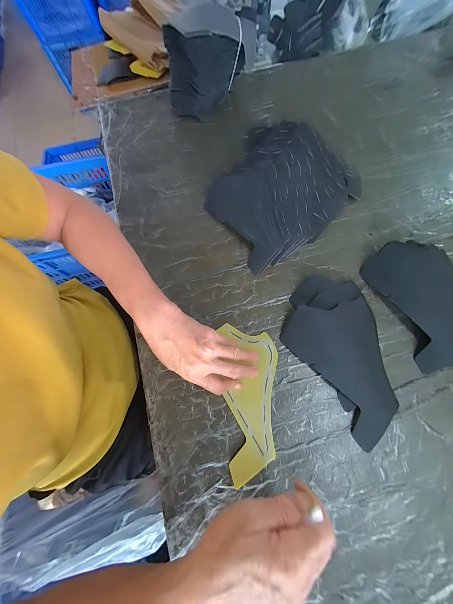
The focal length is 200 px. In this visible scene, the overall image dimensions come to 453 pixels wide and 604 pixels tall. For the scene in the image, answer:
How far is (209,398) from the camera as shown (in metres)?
0.283

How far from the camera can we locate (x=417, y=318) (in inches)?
11.92

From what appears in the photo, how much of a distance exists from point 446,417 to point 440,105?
0.672m

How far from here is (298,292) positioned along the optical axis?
333 millimetres

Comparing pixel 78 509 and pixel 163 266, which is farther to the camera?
pixel 78 509

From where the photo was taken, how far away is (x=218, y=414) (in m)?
0.276

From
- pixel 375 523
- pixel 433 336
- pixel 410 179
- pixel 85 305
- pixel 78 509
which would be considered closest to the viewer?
pixel 375 523

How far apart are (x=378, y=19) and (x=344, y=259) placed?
88.2 cm

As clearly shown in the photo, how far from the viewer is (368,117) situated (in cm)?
45.6

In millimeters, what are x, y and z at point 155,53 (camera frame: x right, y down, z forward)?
(-175, -618, 496)

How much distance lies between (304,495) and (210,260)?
32.5cm

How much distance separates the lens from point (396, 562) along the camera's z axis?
222 mm

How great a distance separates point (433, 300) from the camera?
296 mm

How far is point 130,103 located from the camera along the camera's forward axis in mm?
503

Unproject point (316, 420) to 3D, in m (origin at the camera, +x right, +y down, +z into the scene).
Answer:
(0.123, 0.162, 0.273)

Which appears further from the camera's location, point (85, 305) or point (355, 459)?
point (85, 305)

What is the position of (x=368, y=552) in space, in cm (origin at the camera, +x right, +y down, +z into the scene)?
(16.0, 28.3, 22.5)

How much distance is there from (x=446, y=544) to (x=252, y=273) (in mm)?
403

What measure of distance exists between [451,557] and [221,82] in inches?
33.85

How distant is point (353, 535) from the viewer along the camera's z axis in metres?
0.230

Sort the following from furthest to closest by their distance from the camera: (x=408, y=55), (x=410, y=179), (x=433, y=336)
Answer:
(x=408, y=55)
(x=410, y=179)
(x=433, y=336)

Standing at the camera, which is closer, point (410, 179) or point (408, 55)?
point (410, 179)

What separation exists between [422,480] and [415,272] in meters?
0.279
